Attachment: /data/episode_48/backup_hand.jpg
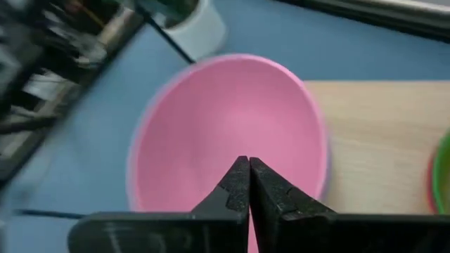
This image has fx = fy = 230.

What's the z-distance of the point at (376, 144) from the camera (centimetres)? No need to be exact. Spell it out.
nineteen centimetres
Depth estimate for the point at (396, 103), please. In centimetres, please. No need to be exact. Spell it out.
twenty centimetres
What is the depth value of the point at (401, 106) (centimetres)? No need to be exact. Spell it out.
twenty centimetres
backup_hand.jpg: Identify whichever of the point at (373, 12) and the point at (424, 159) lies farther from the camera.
the point at (373, 12)
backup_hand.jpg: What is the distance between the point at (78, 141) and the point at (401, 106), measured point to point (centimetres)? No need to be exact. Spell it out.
fifty-nine centimetres
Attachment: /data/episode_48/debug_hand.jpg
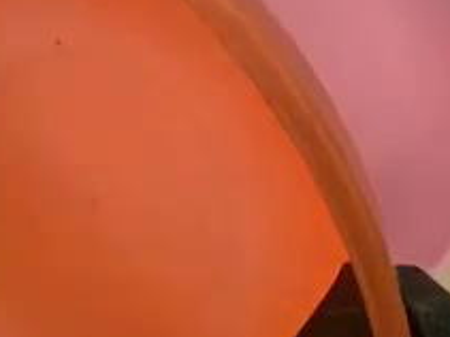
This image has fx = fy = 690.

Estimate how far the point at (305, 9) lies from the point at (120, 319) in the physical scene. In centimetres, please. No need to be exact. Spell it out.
seventeen centimetres
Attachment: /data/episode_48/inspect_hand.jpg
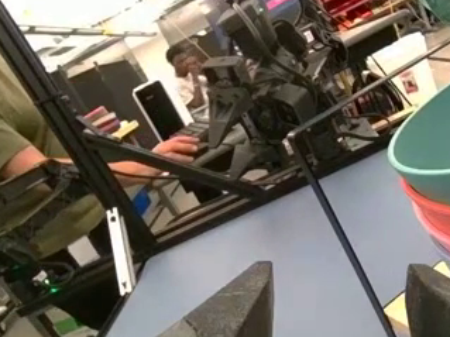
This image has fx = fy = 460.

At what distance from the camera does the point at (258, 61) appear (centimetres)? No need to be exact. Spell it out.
sixty-four centimetres
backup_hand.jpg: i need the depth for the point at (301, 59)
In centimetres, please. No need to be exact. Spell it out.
thirty-four centimetres
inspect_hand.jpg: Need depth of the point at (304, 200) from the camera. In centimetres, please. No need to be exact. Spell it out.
sixty-nine centimetres
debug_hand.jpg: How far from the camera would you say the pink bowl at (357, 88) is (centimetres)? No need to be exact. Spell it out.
twenty-seven centimetres
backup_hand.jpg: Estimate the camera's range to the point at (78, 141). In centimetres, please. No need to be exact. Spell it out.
fifty-two centimetres
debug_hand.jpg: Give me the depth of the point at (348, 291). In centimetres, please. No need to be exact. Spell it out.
nine centimetres
